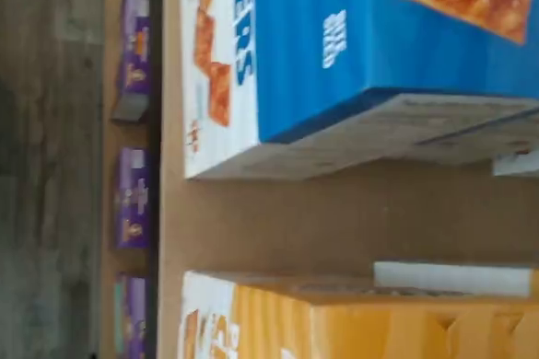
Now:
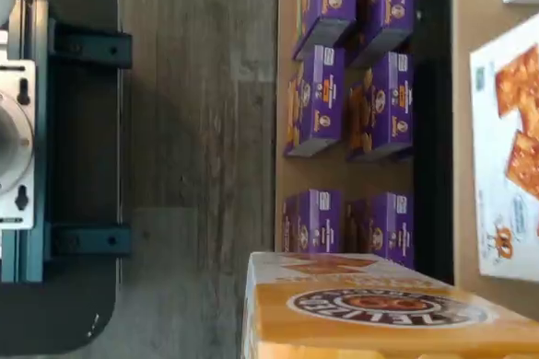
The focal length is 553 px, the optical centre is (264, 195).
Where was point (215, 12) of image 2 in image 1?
out of view
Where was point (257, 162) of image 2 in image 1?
[85, 129]
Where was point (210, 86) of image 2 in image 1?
[31, 45]
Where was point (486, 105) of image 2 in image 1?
out of view
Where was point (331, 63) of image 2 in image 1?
[144, 15]
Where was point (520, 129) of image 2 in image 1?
[197, 7]
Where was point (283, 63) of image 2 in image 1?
[110, 23]
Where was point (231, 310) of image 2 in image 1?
[55, 287]
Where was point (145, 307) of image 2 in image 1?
out of view
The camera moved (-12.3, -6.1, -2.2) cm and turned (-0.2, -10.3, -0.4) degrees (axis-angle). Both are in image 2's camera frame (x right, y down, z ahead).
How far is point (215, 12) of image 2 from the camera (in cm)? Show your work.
In image 1: out of view, so can't triangulate
Depth ≈ 108.4 cm
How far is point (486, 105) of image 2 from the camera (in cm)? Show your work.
In image 1: out of view, so can't triangulate
Depth ≈ 34.4 cm
